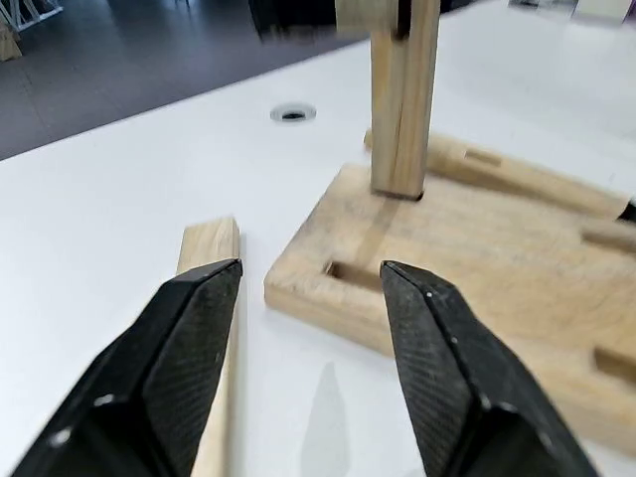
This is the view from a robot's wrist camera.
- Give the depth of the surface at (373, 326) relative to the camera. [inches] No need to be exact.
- 7 inches
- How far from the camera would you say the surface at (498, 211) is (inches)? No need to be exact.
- 9 inches
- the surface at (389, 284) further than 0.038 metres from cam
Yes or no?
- yes
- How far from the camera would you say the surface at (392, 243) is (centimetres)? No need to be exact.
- 21 centimetres
